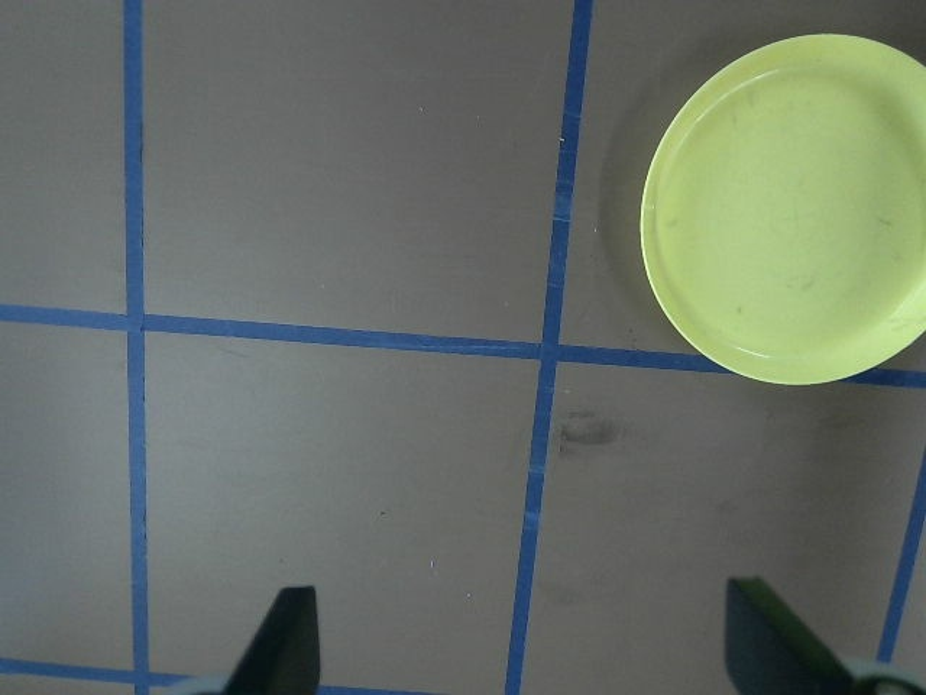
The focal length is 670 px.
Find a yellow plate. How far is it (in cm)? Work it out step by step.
Pixel: (789, 233)
Edges: (782, 41), (782, 384)
Span in pixels = 384 - 41 = 343 px
Real span: about 18.3 cm
Depth = focal length * real span / span in pixels = 670 * 18.3 / 343 = 35.7 cm
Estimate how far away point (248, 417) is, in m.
0.403
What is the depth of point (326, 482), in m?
0.411
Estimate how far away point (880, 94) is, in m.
0.354
